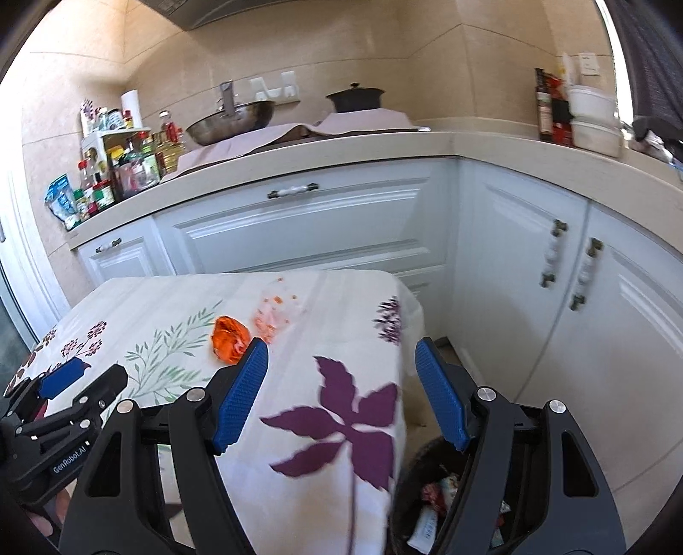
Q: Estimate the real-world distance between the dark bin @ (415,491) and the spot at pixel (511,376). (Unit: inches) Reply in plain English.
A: Around 14.3in, point to point.
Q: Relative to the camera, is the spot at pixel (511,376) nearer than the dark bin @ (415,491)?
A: nope
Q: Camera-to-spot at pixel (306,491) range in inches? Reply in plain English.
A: Depth: 5.1in.
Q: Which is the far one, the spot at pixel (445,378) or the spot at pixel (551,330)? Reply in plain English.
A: My answer is the spot at pixel (551,330).
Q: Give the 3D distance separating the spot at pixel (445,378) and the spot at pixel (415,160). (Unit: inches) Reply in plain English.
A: The distance is about 23.3in.
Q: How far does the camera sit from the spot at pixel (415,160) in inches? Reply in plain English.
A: Around 22.4in.
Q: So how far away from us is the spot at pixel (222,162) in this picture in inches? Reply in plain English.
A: 21.6in from the camera.
